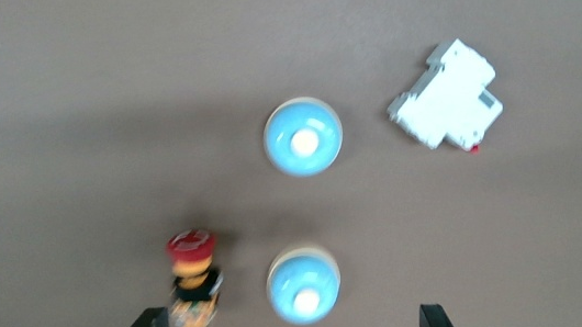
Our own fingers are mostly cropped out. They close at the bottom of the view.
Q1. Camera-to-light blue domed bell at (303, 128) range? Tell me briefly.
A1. About 324 millimeters.

